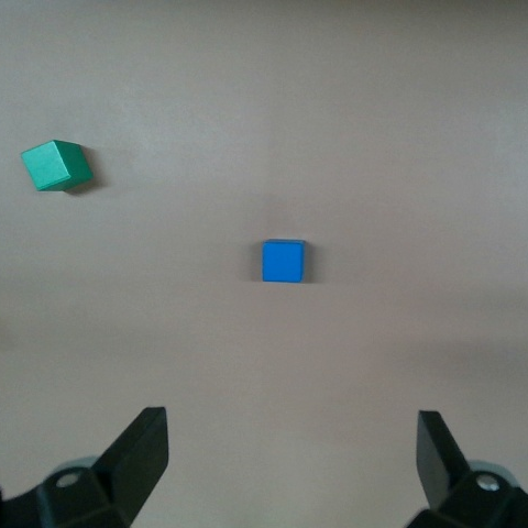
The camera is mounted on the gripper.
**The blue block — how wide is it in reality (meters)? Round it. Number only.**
0.05

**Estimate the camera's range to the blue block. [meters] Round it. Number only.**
0.53

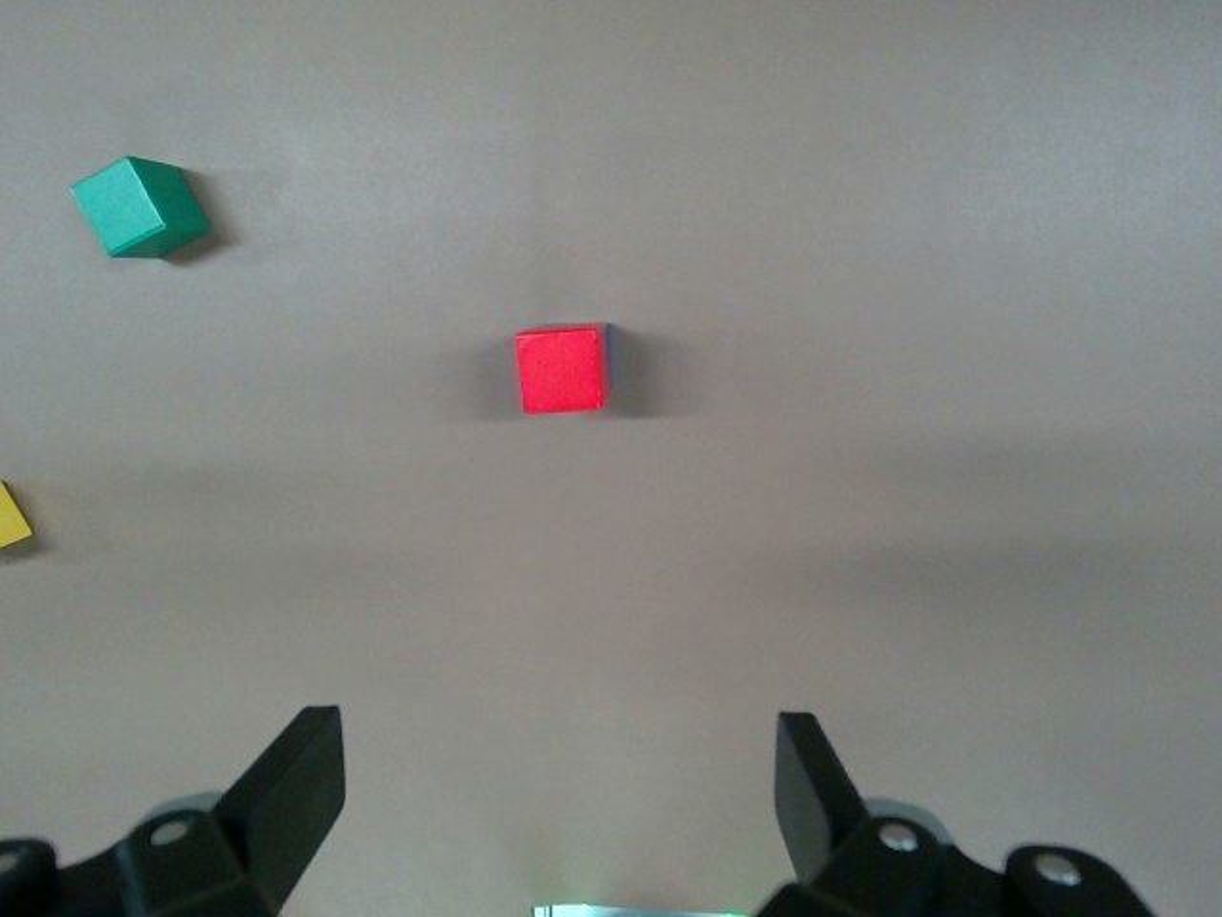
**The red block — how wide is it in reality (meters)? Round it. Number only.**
0.05

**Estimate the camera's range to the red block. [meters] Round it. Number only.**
0.45

